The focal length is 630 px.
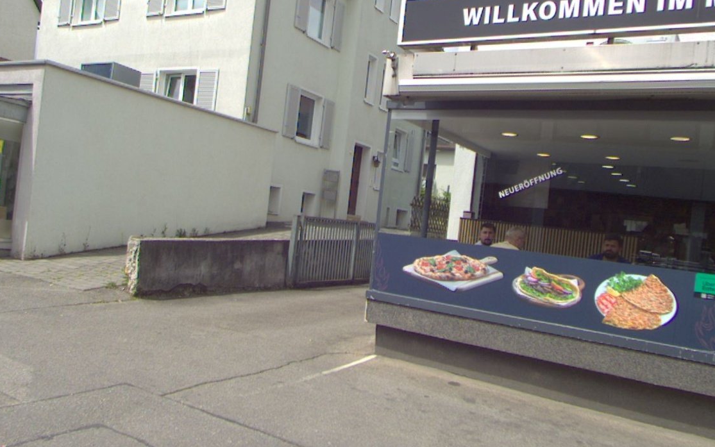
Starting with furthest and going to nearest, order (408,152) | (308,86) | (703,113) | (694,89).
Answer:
(408,152) → (308,86) → (703,113) → (694,89)

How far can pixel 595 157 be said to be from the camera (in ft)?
28.4

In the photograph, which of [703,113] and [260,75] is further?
[260,75]

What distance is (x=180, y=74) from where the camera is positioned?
16.7 metres

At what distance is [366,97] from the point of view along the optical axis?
1976 cm

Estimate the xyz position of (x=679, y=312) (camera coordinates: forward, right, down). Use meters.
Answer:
(5.34, 2.64, 0.71)

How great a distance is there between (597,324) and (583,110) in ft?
5.96

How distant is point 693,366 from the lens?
17.2ft

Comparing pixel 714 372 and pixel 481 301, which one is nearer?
pixel 714 372

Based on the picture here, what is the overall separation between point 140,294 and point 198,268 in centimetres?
109

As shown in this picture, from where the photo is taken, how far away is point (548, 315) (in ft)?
19.1

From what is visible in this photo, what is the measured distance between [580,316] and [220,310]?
4773 mm

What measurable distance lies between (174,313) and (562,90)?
5.17 m

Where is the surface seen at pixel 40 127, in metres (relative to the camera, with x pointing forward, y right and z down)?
(9.92, -5.10, -1.49)

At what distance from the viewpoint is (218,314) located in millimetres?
8171

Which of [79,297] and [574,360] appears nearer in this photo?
[574,360]

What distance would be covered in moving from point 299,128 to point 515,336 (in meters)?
12.9

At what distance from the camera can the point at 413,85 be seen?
6160mm

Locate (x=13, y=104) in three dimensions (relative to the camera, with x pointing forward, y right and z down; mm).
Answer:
(9734, -5427, -1806)

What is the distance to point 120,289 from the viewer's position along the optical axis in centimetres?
844

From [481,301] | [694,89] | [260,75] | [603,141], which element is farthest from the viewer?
[260,75]

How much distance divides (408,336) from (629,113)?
114 inches

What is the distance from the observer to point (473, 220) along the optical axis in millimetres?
8683
